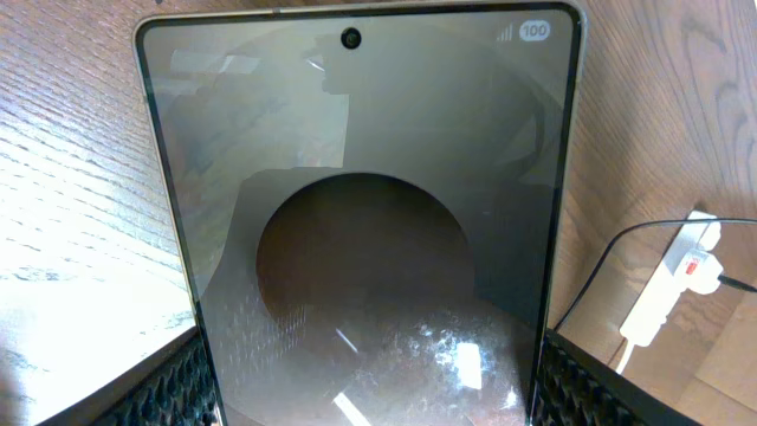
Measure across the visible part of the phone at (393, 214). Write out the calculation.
True size: about 7.4 cm
Endpoints: (174, 218), (559, 212)
Size in pixels = sqrt((559 - 174)^2 + (218 - 212)^2) = 385 px
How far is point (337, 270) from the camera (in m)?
0.08
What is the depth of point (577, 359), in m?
0.08
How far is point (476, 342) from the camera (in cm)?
8.2
